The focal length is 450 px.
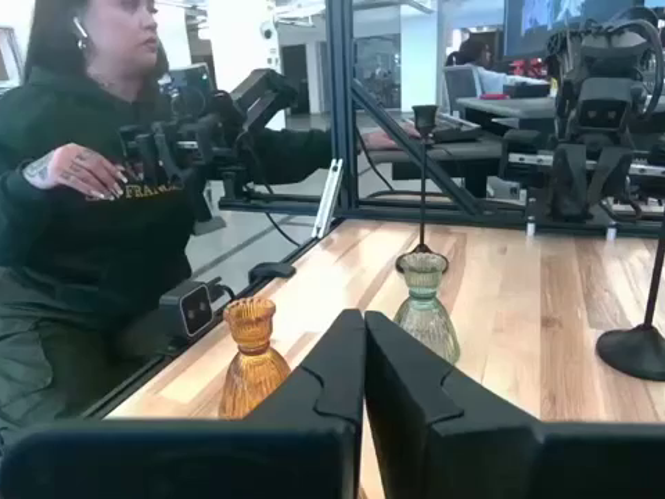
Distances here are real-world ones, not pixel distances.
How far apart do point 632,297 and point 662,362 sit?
14.0 cm

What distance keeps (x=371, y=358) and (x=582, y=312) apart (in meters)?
0.465

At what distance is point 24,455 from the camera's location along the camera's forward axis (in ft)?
0.114

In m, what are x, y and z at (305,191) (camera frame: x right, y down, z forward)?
(-0.055, -0.117, 0.926)

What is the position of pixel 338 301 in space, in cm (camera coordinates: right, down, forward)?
(0.7, 6.0, 52.2)

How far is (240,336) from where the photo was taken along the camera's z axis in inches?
12.57

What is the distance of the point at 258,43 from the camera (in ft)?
12.150

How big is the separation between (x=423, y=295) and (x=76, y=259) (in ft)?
1.608

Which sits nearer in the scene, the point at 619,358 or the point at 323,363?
the point at 323,363

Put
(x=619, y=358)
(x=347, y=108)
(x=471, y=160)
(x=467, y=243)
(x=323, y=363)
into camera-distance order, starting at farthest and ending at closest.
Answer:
(x=471, y=160) > (x=347, y=108) > (x=467, y=243) > (x=619, y=358) > (x=323, y=363)

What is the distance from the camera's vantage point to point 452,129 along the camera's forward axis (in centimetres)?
113.3

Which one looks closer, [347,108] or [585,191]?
[585,191]

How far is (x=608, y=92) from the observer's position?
0.467 meters

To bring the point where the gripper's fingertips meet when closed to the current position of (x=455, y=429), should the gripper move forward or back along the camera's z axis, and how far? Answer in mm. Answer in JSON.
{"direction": "back", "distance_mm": 54}

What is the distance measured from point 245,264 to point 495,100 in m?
1.044

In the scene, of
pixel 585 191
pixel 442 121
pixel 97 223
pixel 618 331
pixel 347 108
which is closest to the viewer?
pixel 618 331

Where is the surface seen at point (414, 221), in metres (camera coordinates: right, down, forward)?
(0.141, -0.049, 0.780)

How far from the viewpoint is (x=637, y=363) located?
37.6 centimetres

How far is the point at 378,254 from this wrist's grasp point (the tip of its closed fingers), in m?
0.547

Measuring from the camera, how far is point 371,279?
1.876 feet

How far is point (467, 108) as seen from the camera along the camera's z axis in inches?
54.91

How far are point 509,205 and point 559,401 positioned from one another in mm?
483

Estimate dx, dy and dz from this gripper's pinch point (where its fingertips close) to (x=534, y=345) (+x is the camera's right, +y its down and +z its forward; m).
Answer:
(0.178, 0.069, 0.311)

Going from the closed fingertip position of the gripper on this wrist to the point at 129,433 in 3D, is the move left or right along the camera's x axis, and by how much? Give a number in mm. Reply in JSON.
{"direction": "left", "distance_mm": 24}

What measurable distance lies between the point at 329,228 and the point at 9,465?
0.722 meters

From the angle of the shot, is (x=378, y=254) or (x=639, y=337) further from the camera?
(x=378, y=254)

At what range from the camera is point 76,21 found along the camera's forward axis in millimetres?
632
